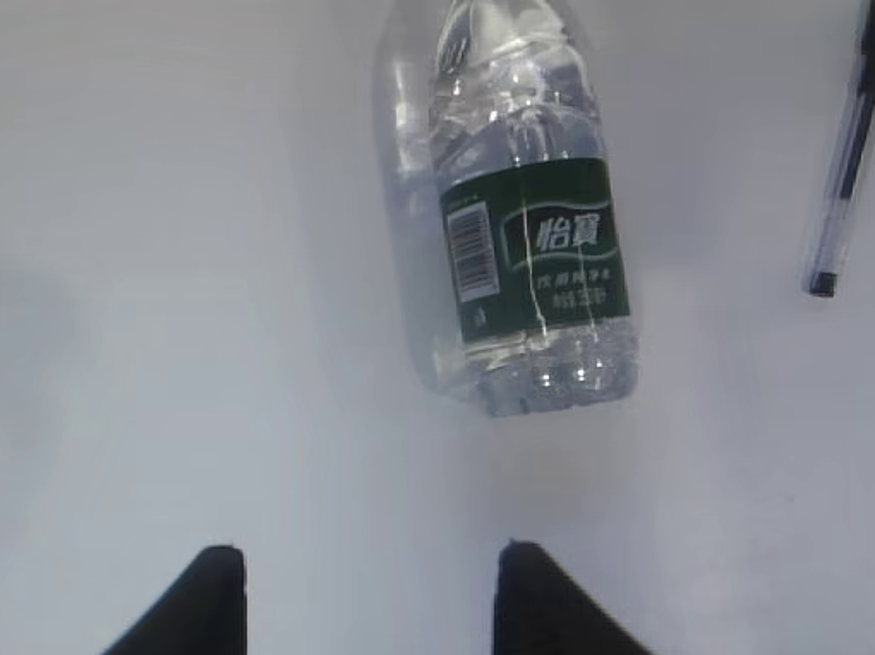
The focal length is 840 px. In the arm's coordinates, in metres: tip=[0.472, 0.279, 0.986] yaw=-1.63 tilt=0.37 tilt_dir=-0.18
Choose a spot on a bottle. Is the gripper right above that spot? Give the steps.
Bottle: at (517, 136)
Where the gripper would land: (337, 466)
Offset right in the picture ≈ 0.057 m
Offset up in the picture ≈ 0.115 m
Picture right, in the arm's axes = (cos(yaw), sin(yaw)) = (cos(-1.63), sin(-1.63)) = (-0.059, -0.998)
Picture up, in the arm's axes = (-sin(yaw), cos(yaw)) = (0.998, -0.059)
Move = offset right * picture right + offset up * picture up = 0.057 * (-0.059, -0.998) + 0.115 * (0.998, -0.059) = (0.111, -0.064) m
New position = tip + move = (0.472, 0.279) + (0.111, -0.064) = (0.583, 0.215) m
Length of the move = sqrt(0.111^2 + (-0.064)^2) = 0.128 m
Lined up (within 0.02 m)? 0.128 >= 0.02, so no
